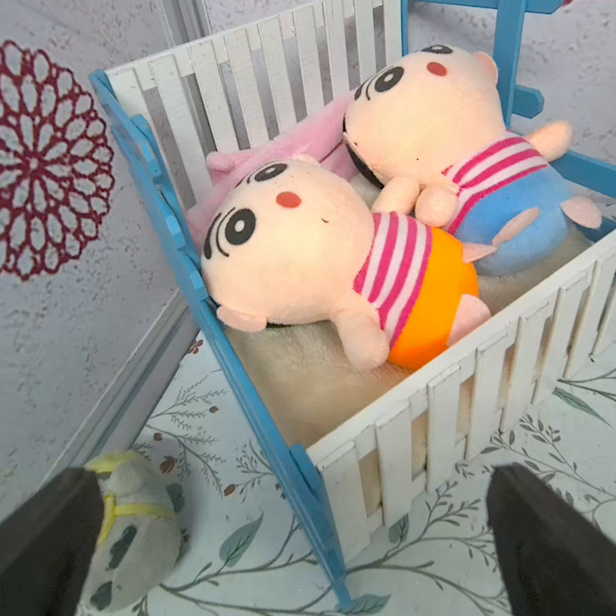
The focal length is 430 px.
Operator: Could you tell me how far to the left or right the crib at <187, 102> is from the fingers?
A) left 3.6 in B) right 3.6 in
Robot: A
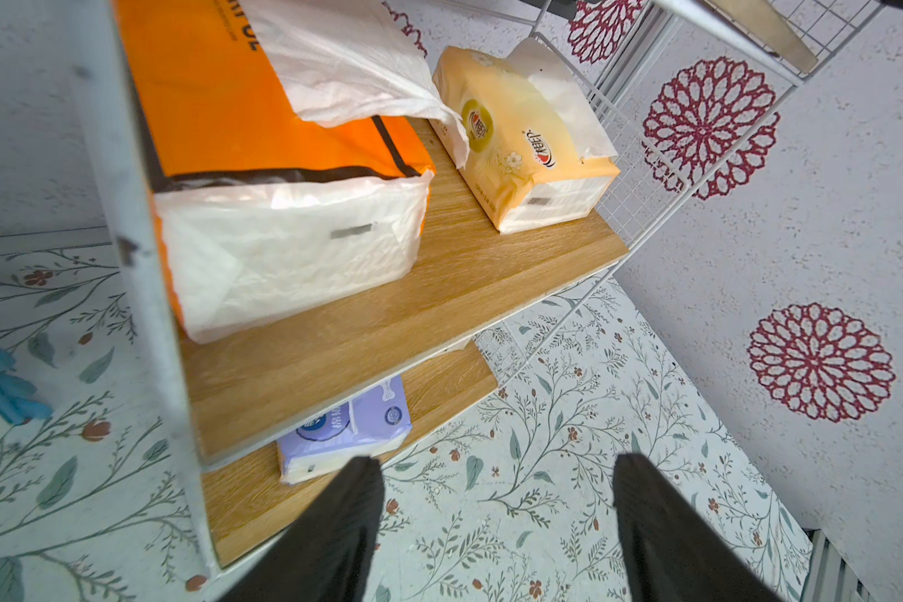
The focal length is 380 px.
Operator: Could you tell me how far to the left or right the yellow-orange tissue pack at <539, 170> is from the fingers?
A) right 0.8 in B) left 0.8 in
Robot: A
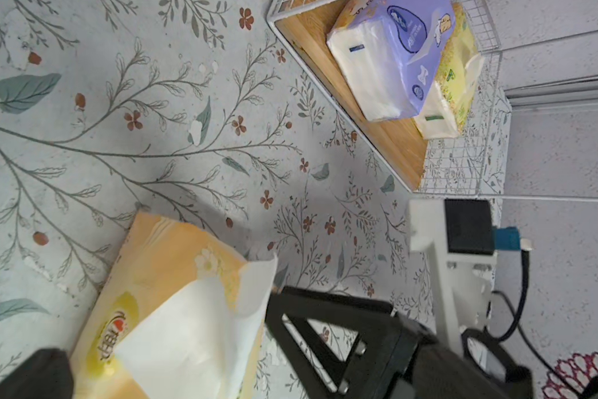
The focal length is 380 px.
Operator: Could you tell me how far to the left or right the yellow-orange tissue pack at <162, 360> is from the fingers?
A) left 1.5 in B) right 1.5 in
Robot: A
